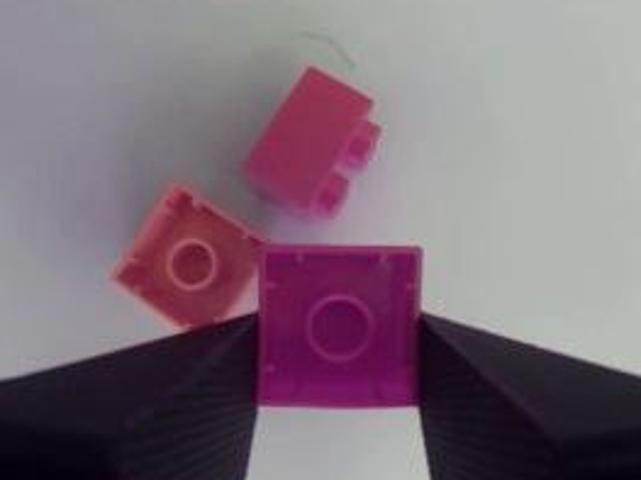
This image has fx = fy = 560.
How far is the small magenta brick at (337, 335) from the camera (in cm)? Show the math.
True span ≈ 3.2 cm
Edges: (336, 408), (340, 247)
Apparent span = √((340 - 336)² + (408 - 247)²) = 161 px
Depth = focal length · true span / apparent span = 560 · 3.2 / 161 = 11.1 cm
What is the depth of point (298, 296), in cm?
10.6
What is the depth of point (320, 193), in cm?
13.4
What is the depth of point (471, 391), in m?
0.069
